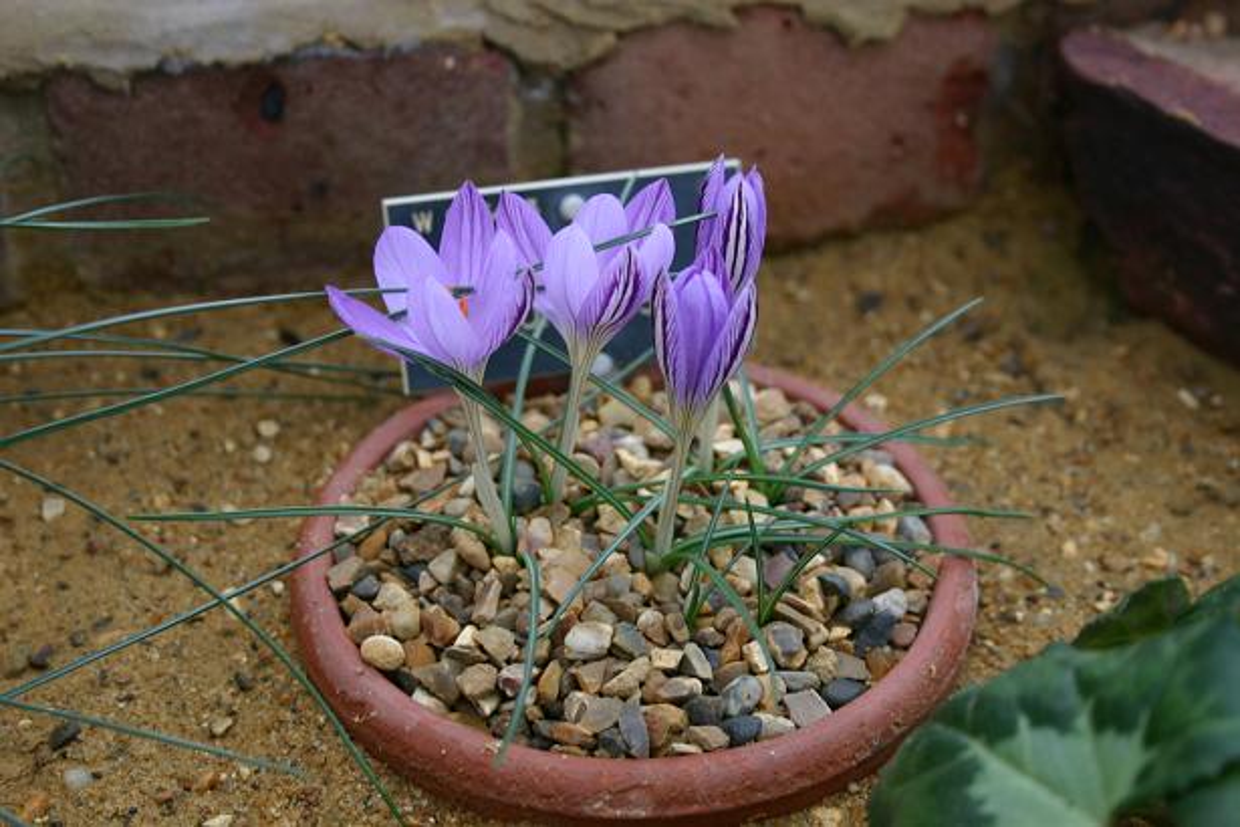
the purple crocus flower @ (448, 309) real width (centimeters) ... 6.0
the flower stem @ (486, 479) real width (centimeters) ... 0.6
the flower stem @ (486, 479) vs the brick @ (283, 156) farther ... brick
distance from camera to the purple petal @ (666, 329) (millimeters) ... 712
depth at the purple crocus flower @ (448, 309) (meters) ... 0.709
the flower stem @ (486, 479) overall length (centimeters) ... 5.6
